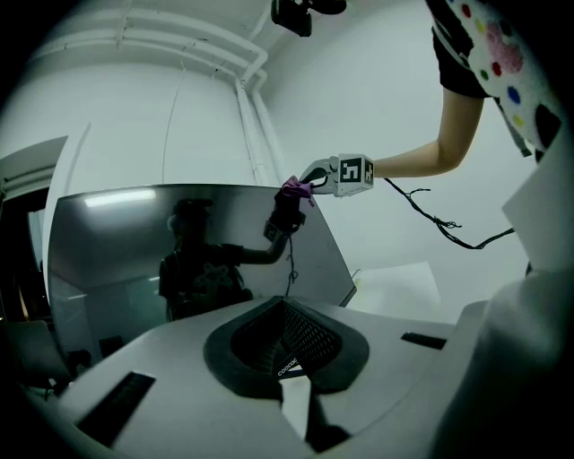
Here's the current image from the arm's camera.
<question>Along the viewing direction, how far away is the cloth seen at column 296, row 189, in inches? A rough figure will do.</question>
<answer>14</answer>
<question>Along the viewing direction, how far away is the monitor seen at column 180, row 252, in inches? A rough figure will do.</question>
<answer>7</answer>
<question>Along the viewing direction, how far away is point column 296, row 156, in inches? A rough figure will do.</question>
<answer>39</answer>
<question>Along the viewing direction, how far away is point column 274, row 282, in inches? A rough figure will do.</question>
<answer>9</answer>
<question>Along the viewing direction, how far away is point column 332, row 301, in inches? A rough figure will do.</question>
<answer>12</answer>
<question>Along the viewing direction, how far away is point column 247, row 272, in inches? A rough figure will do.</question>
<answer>9</answer>
